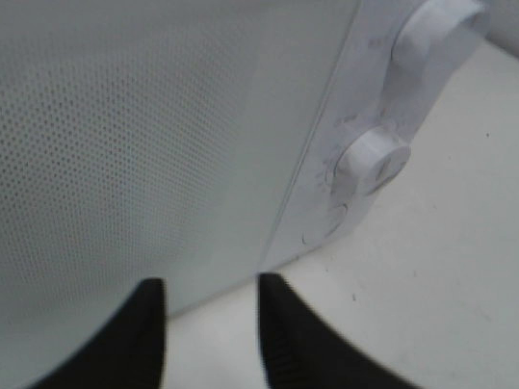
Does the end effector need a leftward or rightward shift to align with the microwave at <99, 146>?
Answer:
left
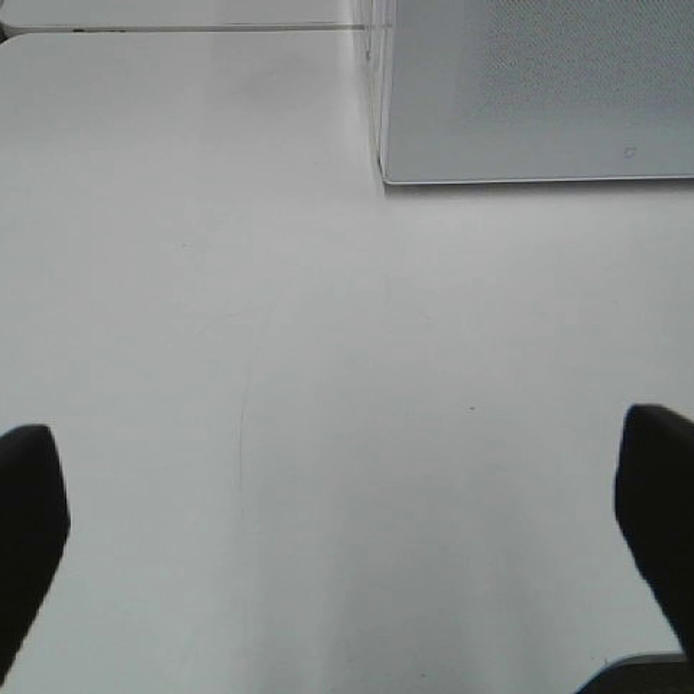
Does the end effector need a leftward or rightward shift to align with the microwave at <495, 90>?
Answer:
right
